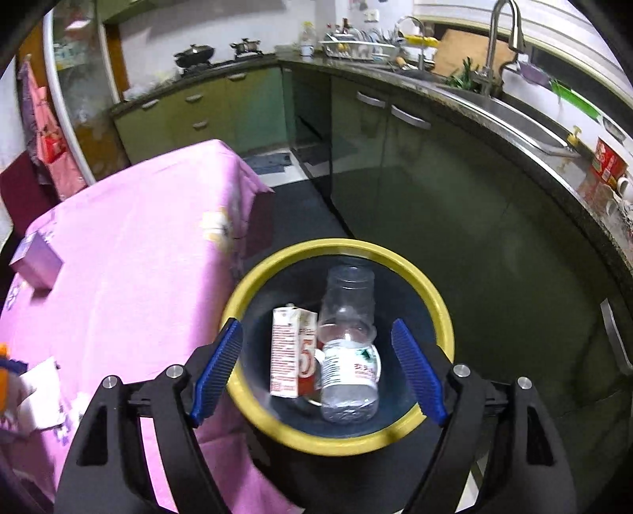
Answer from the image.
From this vantage point, how far off is the yellow-rimmed bin near (336, 445)?
A) 29 centimeters B) 15 centimeters
Answer: B
From this vantage point, how far off is the spot at (266, 232)?
A) 57 centimeters B) 26 centimeters
Answer: A
From this vantage point, how far off is the spot at (285, 291)?
A) 20 centimeters B) 14 centimeters C) 30 centimeters
Answer: C
From this vantage point, how far off is the spot at (341, 57)?
A) 45 centimeters B) 98 centimeters C) 67 centimeters
Answer: B
From this vantage point, how far off is the spot at (438, 232)?
A) 28 centimeters B) 53 centimeters
Answer: B
From this vantage point, how far off is the spot at (463, 233)?
A) 44 centimeters B) 10 centimeters C) 21 centimeters
Answer: A
I'd like the distance from the camera to the spot at (328, 220).
A) 63 centimeters B) 129 centimeters C) 31 centimeters
Answer: B
How far away from the viewer does the spot at (417, 91) sit?
A) 15 centimeters B) 40 centimeters C) 25 centimeters
Answer: B
